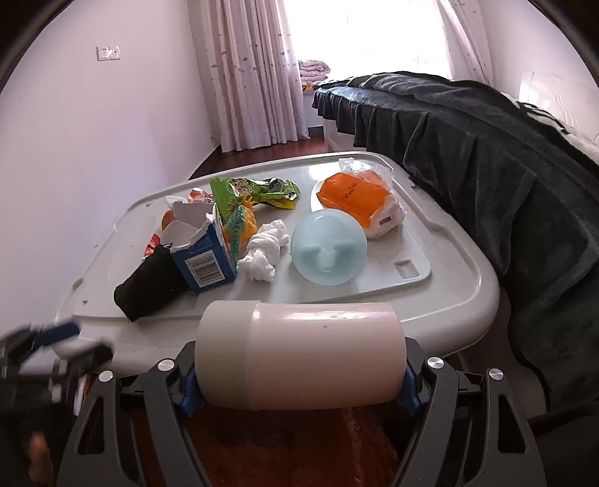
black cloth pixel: (149,284)
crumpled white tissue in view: Yes.
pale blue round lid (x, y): (328,252)
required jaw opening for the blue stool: Not visible.
